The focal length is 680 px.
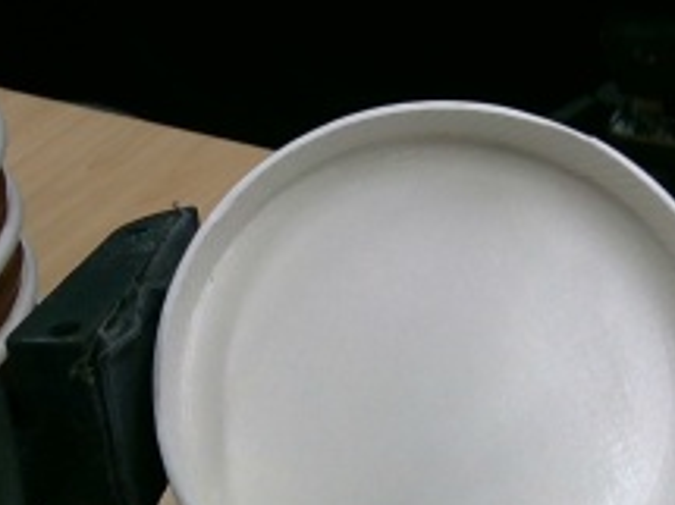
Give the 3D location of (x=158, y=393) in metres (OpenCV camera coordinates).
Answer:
(-0.020, 0.016, 0.078)

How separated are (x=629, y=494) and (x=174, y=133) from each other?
492 mm

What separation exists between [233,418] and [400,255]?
0.093 feet

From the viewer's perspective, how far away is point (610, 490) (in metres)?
0.076

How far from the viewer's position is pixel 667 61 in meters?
0.168

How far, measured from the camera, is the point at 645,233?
82 mm

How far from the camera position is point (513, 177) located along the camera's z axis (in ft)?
0.286

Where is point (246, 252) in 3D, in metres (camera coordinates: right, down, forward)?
(-0.011, 0.000, 0.088)

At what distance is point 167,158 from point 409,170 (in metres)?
0.433

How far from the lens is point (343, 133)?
0.288 ft

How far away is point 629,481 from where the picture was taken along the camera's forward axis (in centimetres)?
7.6

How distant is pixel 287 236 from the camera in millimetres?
89

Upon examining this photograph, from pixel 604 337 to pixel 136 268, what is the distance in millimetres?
59

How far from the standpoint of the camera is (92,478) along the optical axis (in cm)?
7.8

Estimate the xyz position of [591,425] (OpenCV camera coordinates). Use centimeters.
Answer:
(3.0, 2.1, 7.8)

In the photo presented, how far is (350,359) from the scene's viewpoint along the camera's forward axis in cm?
8.4

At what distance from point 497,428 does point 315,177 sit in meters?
0.039
